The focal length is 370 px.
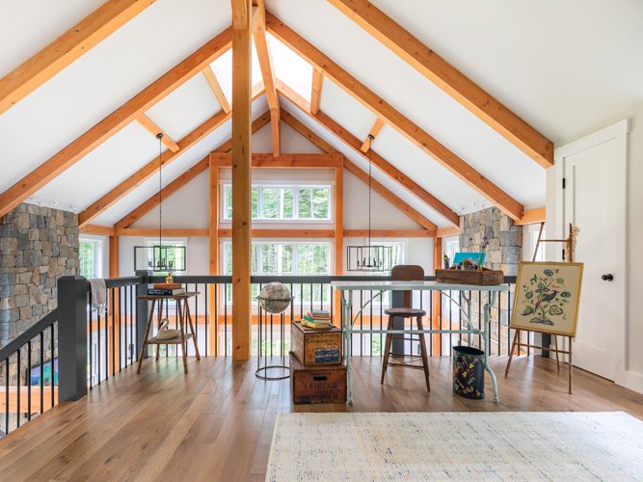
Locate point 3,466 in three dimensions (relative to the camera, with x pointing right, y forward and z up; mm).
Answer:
(-1607, 1904, -1138)

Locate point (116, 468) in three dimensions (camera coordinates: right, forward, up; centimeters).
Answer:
(-103, 189, -114)

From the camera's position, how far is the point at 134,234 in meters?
8.58

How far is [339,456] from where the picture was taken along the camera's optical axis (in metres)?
1.96

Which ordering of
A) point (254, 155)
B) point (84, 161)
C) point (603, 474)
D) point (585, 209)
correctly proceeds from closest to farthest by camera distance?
point (603, 474) < point (585, 209) < point (84, 161) < point (254, 155)

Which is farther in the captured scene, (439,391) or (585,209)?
(585,209)

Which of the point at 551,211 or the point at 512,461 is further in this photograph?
the point at 551,211

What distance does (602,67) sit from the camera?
289cm

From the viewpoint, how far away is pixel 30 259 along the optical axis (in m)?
5.65

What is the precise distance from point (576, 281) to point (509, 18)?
226 cm

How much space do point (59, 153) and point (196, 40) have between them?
2.37m

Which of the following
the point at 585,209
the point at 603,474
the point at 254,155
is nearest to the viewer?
the point at 603,474

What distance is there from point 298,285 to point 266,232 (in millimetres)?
1584

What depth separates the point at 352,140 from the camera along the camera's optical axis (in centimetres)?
734

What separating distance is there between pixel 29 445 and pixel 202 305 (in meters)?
6.60

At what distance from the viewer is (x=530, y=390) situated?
9.65 ft

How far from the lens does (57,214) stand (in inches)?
249

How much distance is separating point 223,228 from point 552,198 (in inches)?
260

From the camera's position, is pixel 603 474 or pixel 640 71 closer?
pixel 603 474

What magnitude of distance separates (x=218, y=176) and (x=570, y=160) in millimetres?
6928

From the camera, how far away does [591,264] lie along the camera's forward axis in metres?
3.40

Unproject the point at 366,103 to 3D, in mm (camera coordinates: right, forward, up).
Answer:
(659, 5355, 1992)

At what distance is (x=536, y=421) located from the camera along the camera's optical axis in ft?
7.77
